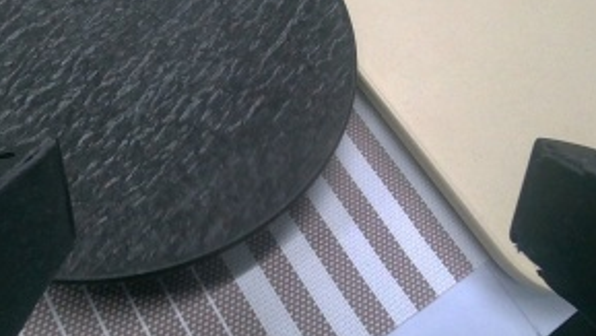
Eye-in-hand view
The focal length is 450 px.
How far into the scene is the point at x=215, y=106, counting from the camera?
18.6 centimetres.
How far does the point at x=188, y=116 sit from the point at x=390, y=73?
10.3 centimetres.
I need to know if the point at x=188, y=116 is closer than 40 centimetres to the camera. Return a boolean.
True
